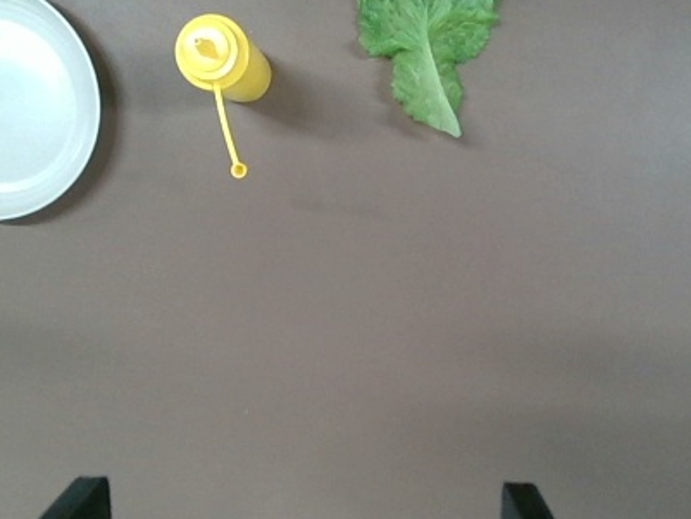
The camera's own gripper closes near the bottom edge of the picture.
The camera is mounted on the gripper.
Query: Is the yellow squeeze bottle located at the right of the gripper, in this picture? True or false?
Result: False
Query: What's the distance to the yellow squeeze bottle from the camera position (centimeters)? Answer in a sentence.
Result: Looking through the camera, the yellow squeeze bottle is about 41.9cm away.
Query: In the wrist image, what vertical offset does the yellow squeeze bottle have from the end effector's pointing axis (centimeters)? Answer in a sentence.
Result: To line the gripper up with the yellow squeeze bottle in its own frame, it must move 15.1cm up.
